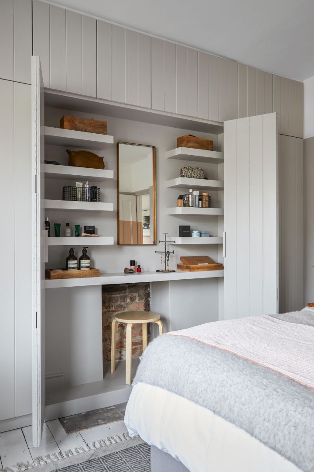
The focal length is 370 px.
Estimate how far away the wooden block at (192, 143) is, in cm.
342.2
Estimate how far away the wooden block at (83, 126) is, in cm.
285.5
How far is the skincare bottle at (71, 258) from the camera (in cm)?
282.0
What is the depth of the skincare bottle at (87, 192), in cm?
292.0
